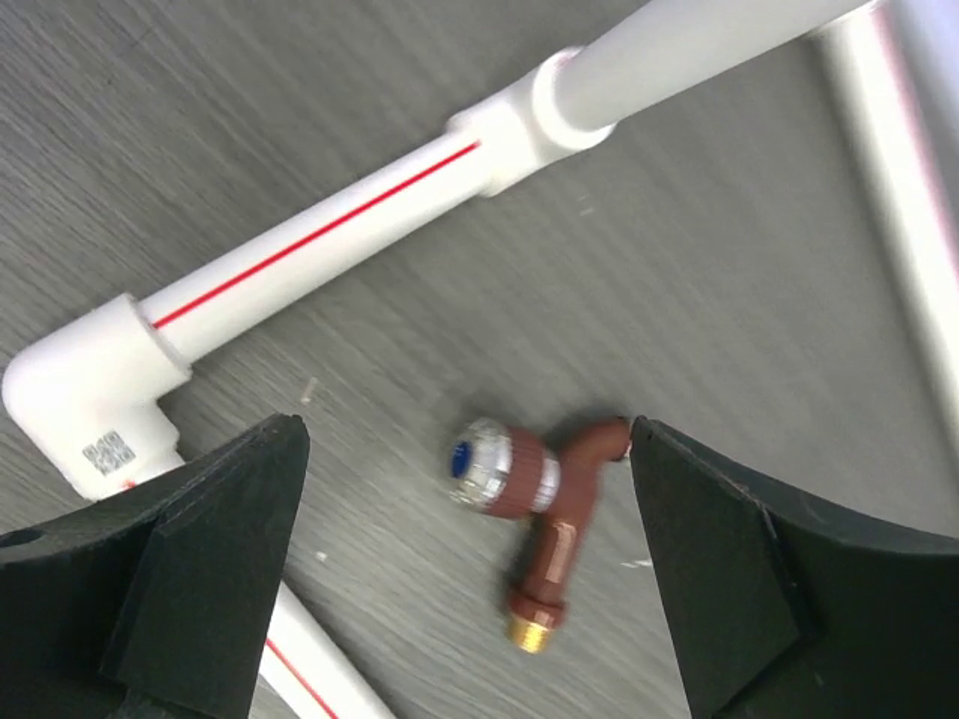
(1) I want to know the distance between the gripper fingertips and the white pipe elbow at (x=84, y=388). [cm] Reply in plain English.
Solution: 12.1 centimeters away.
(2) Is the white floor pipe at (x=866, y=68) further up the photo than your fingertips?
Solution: Yep.
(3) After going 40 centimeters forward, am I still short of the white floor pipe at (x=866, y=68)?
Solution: nope
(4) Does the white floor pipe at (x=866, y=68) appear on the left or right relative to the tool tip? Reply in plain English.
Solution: For the white floor pipe at (x=866, y=68), it's right.
